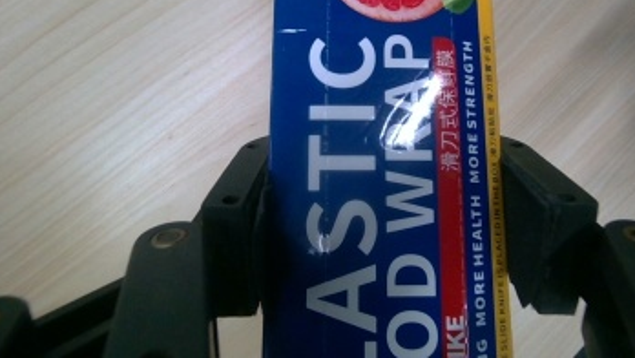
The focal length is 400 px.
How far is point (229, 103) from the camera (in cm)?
22.8
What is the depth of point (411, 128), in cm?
8.9
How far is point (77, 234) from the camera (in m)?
0.212
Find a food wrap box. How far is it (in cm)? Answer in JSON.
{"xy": [387, 282], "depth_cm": 8.3}
